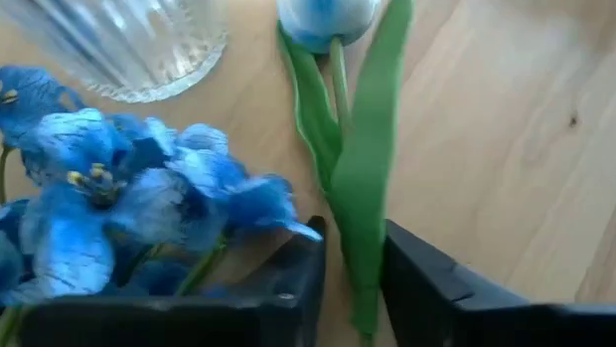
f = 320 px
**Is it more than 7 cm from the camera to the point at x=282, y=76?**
yes

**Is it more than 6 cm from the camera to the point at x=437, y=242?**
yes

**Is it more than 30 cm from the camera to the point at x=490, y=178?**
no

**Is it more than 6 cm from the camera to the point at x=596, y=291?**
yes

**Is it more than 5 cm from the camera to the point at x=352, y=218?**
yes

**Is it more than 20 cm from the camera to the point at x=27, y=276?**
no

